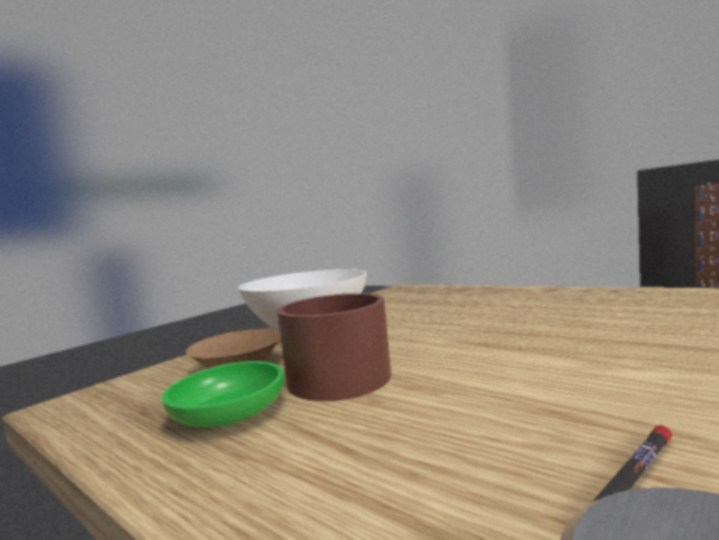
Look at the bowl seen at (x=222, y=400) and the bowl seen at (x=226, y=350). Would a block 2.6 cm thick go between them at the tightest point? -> No
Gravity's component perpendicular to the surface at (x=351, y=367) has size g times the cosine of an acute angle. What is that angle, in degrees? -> 90
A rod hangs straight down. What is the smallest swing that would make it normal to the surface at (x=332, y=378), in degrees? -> 90
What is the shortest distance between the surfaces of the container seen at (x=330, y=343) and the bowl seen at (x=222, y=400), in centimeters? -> 0.6
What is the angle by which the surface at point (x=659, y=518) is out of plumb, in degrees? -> 90
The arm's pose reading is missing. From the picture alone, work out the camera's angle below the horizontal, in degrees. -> 6
